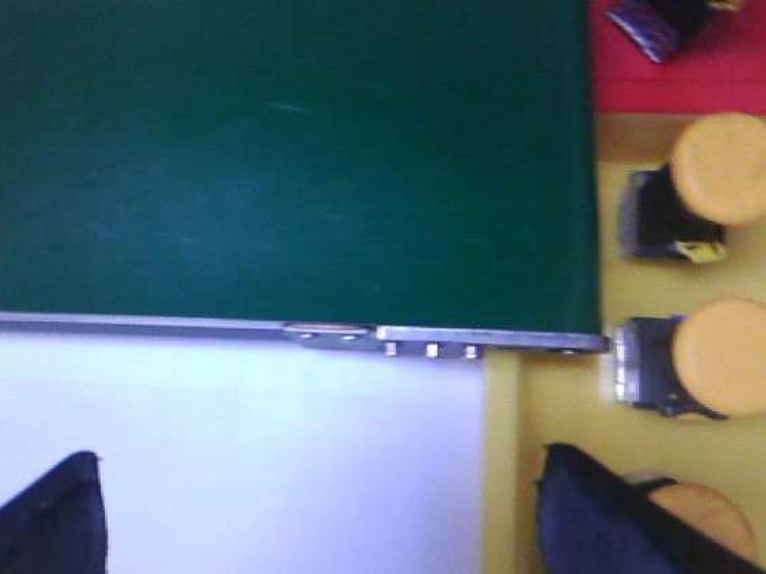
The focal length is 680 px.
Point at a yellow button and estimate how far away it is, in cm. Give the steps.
Location: (719, 155)
Edge pixels: (719, 113), (719, 222)
Size in the image = 222 - 113 = 109 px
True size ≈ 3.7 cm
Distance from the camera = focal length · true size / size in the image = 680 · 3.7 / 109 = 23.1 cm
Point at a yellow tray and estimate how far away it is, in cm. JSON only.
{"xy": [548, 399], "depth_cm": 29.7}
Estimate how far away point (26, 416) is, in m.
0.318
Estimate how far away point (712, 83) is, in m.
0.277
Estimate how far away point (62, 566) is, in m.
0.098
